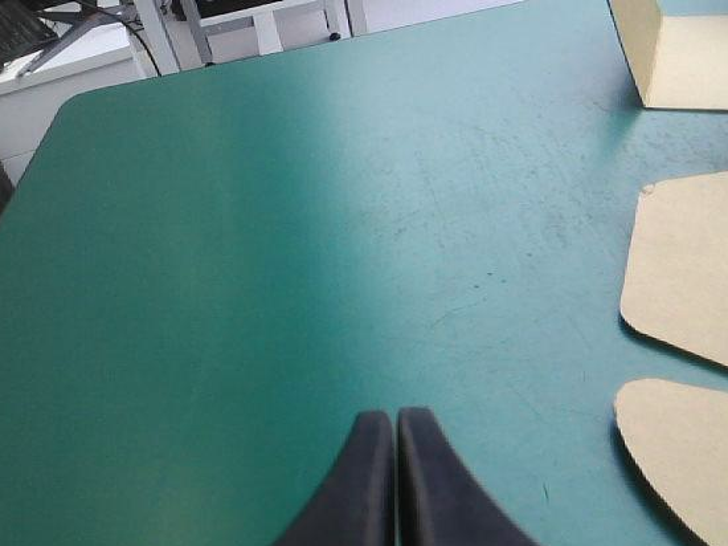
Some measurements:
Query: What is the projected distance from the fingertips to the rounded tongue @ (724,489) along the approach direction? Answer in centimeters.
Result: Approx. 13.0 centimetres.
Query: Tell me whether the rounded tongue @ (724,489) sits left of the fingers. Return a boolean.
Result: False
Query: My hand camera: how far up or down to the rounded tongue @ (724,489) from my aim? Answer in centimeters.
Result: The rounded tongue @ (724,489) is 10.9 centimetres down.
